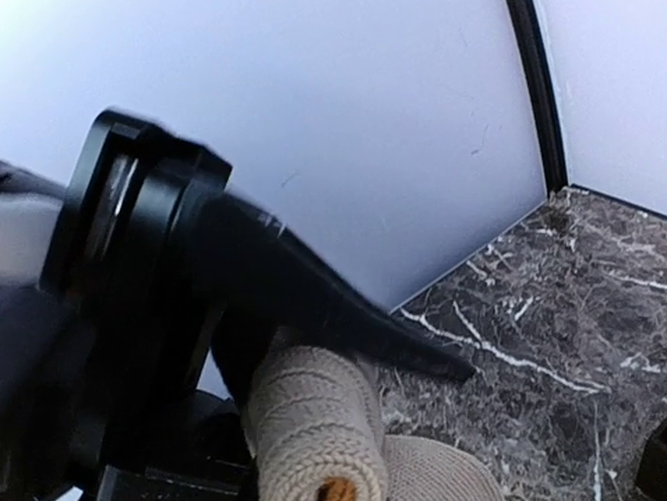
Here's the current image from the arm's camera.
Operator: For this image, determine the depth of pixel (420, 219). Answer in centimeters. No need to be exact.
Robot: 66 centimeters
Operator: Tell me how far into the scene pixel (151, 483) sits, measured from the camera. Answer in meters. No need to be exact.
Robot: 0.09 meters
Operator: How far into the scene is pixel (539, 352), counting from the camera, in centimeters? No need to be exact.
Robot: 48 centimeters
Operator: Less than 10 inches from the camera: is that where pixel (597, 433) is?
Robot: no
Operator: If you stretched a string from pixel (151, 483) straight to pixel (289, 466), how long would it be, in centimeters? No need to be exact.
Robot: 5 centimeters
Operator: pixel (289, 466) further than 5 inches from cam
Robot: no
